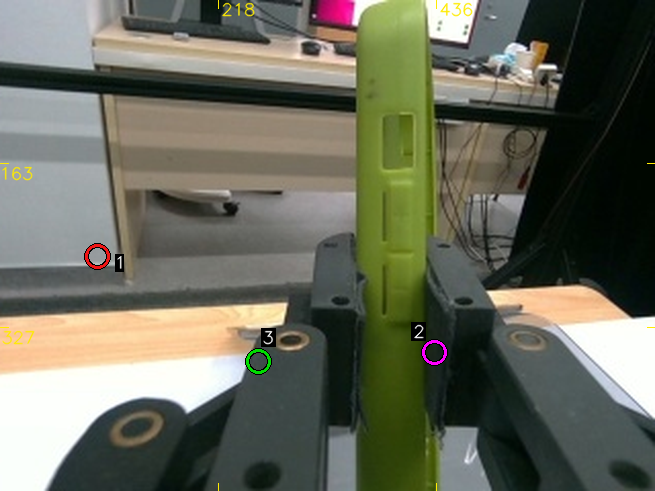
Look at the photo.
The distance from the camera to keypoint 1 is 143 centimetres.
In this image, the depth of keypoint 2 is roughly 8 centimetres.
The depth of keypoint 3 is 7 centimetres.
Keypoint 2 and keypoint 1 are 155 centimetres apart.
